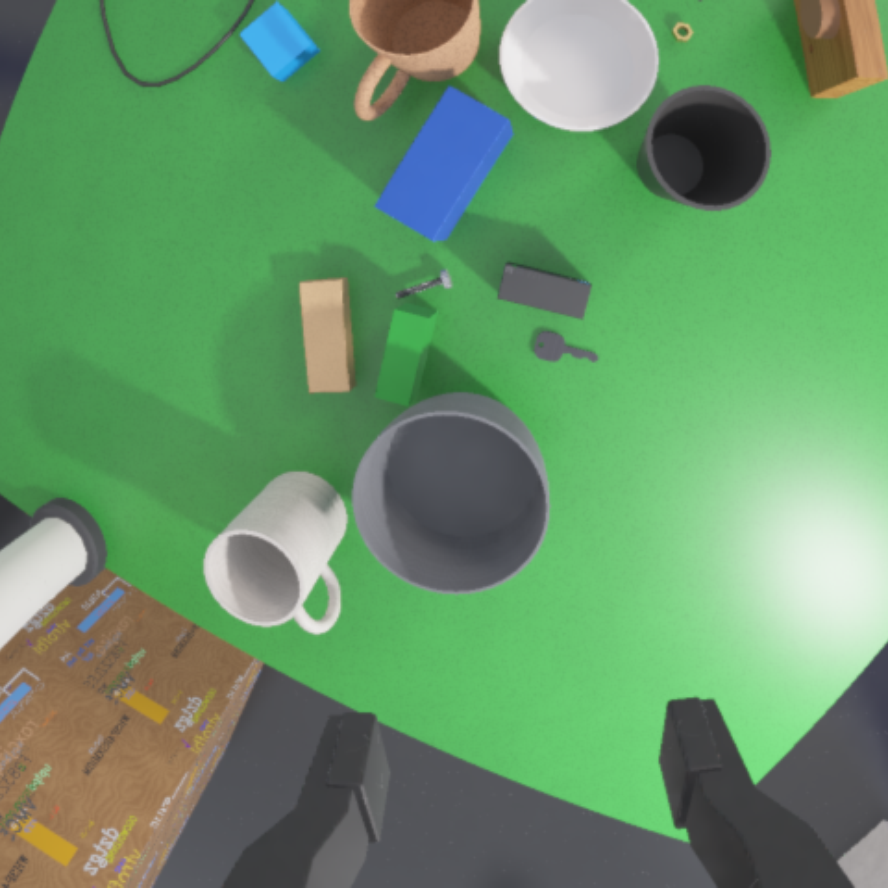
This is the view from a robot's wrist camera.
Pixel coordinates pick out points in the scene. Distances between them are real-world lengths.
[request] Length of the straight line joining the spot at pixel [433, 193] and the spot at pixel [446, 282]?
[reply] 3 inches.
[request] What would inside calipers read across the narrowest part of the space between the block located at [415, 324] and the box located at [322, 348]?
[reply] 1 inch.
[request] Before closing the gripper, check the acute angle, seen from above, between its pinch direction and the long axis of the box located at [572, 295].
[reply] 16°.
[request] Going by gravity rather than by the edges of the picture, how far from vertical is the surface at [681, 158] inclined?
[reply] 90°.
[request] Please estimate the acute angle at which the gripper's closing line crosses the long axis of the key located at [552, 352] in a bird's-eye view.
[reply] 16°.
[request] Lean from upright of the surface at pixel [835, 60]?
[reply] 0°.
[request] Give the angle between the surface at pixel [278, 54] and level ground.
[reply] 1°.
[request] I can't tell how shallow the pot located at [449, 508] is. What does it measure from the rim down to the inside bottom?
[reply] 3 inches.
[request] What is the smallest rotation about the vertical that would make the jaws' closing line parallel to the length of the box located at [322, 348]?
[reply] 89°.
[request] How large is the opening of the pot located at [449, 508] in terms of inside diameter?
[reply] 5 inches.
